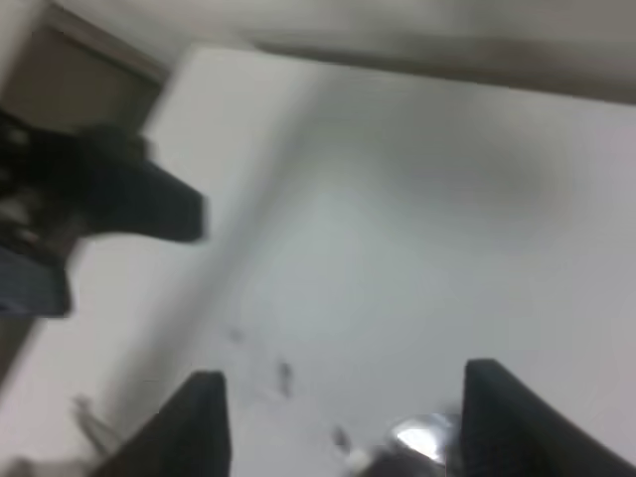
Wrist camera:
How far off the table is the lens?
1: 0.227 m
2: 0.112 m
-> 1: 0.227 m
